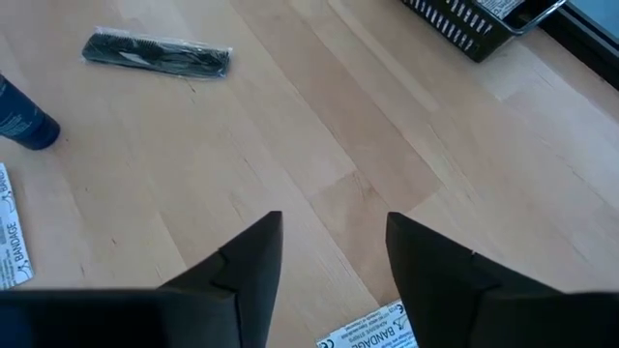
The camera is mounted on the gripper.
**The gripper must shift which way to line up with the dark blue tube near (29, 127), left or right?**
left

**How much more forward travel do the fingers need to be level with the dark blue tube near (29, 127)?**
4.8 inches

